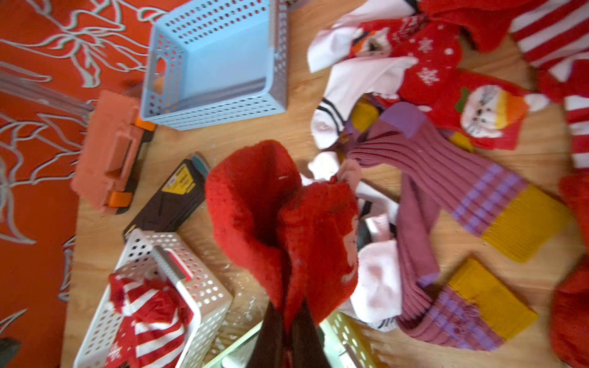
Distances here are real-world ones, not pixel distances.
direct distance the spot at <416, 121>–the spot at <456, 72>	9 cm.
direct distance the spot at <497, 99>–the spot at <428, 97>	8 cm.
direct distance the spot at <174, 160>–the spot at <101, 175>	19 cm.
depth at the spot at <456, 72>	25 cm.
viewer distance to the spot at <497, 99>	24 cm.
